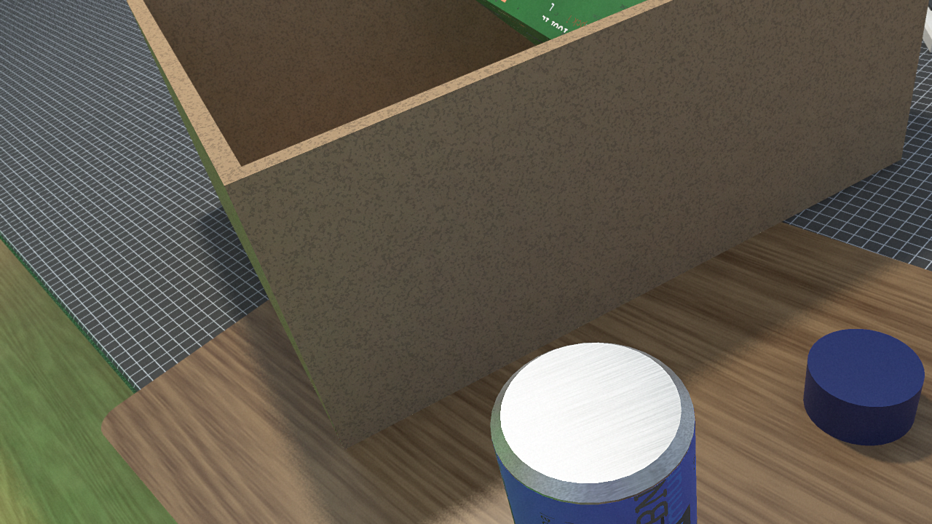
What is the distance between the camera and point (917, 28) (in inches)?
18.27

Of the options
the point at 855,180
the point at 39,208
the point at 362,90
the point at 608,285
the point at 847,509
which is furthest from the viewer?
the point at 39,208

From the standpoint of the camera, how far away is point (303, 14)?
592 mm

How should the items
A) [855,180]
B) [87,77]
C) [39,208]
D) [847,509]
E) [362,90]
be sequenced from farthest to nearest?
[87,77]
[39,208]
[362,90]
[855,180]
[847,509]

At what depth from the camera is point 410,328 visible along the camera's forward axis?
1.316ft

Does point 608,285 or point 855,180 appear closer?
point 608,285

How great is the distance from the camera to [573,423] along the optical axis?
0.254 meters

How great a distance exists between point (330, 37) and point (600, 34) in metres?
0.303

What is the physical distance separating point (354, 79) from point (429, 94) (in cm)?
30.8

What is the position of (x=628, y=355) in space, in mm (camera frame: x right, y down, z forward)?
(56, 32, 272)

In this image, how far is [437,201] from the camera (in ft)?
1.212

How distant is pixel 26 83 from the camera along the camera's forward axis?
0.959m

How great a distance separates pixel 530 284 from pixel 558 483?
193 mm

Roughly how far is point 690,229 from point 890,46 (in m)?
0.156

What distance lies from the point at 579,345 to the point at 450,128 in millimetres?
124

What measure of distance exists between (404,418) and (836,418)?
214 mm

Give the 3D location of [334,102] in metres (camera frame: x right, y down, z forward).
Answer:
(-0.105, -0.128, 0.638)

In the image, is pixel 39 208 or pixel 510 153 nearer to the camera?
pixel 510 153

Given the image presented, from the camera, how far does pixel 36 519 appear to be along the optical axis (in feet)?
4.295

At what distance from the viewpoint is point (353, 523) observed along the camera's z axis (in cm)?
38.6

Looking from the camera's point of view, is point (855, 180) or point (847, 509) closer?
point (847, 509)

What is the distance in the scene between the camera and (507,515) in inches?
14.70

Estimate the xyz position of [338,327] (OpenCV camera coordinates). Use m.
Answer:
(-0.061, 0.031, 0.380)
